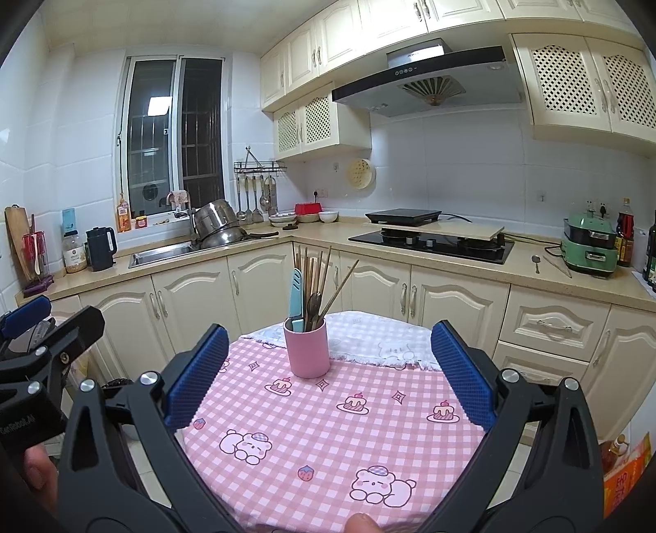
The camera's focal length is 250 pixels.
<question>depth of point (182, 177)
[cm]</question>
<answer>157.3 cm.</answer>
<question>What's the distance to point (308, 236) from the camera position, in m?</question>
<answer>1.472 m.</answer>
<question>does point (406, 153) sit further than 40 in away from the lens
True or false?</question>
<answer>True.</answer>
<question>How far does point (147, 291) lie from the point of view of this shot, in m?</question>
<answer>1.011 m.</answer>
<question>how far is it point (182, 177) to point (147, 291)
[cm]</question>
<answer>98.2 cm.</answer>
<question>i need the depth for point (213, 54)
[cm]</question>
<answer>137.0 cm.</answer>
